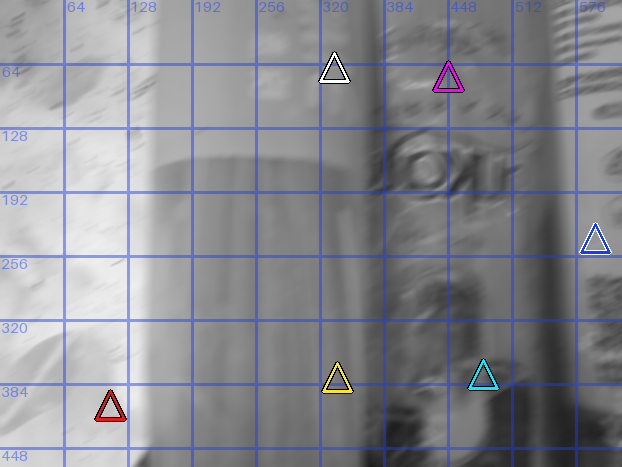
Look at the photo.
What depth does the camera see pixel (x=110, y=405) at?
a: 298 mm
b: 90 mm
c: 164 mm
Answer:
c
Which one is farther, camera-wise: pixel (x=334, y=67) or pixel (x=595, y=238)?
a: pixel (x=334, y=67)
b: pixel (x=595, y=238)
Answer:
b
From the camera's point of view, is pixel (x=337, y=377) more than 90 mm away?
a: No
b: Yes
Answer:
a
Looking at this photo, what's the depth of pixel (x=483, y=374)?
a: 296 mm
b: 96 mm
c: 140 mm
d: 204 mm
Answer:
c
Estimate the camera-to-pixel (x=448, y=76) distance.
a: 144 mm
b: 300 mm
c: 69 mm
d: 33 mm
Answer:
a
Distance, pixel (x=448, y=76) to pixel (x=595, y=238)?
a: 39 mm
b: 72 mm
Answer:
b
